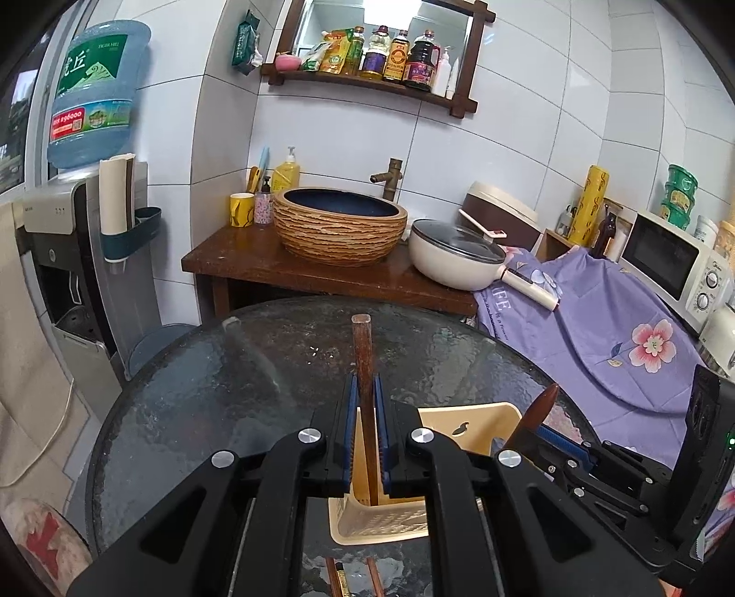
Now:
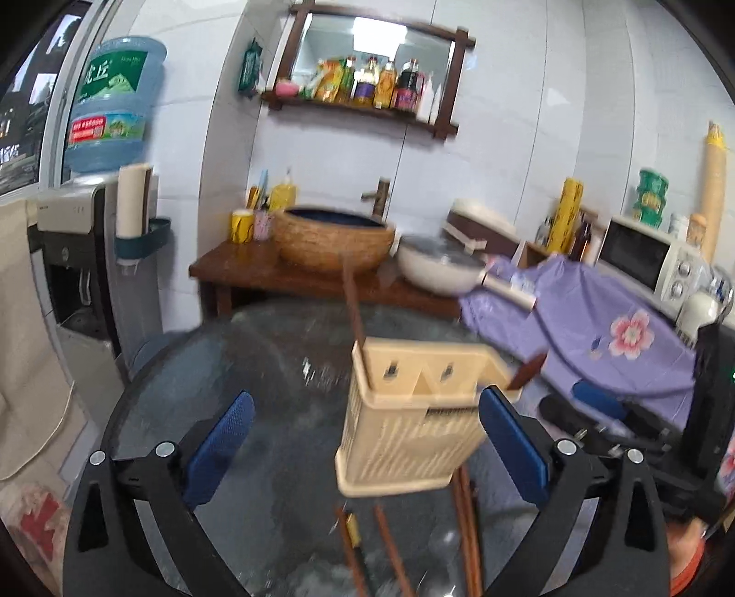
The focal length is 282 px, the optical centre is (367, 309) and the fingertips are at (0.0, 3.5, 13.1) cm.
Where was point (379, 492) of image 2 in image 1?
[373, 541]
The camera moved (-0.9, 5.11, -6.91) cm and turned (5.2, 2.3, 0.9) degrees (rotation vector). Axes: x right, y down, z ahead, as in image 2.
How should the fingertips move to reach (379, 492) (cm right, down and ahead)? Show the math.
Same point in image 1: (373, 541)
Lens distortion: too large to triangulate
Estimated depth ≈ 25.8 cm
Right of the camera ≈ 1.4 cm
Down from the camera ≈ 19.8 cm
From the fingertips = (right, down, depth) - fingertips = (1.4, 19.8, 25.8) - (0.0, 3.5, 13.1) = (1.4, 16.3, 12.7) cm
If I closed now, would that point be between the fingertips? no
